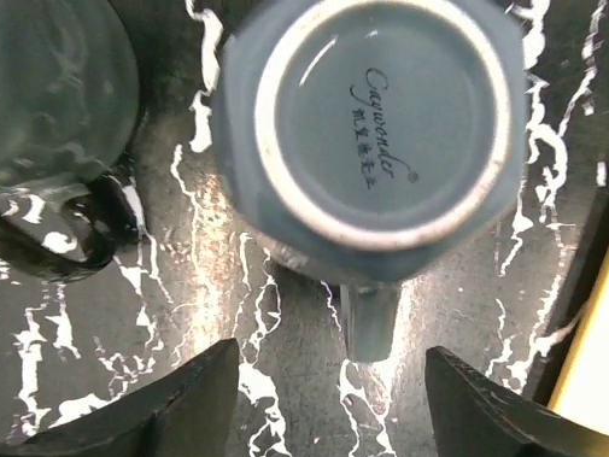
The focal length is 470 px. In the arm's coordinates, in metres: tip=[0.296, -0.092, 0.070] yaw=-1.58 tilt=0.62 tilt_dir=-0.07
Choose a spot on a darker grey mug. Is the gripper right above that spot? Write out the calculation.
Darker grey mug: pixel (37, 109)
Going straight down, the gripper lands at: (329, 302)
Offset right in the picture ≈ -0.082 m
Offset up in the picture ≈ 0.071 m
Picture right, in the arm's axes = (cos(yaw), sin(yaw)) = (cos(-1.58), sin(-1.58)) = (-0.009, -1.000)
Picture up, in the arm's axes = (-sin(yaw), cos(yaw)) = (1.000, -0.009)
Move = offset right × picture right + offset up × picture up = -0.082 × (-0.009, -1.000) + 0.071 × (1.000, -0.009) = (0.072, 0.081) m
Goal = tip + move = (0.296, -0.092) + (0.072, 0.081) = (0.368, -0.011) m
Distance to move = √(0.072² + 0.081²) = 0.108 m
Lined up (within 0.02 m)? 0.108 ≥ 0.02, so no
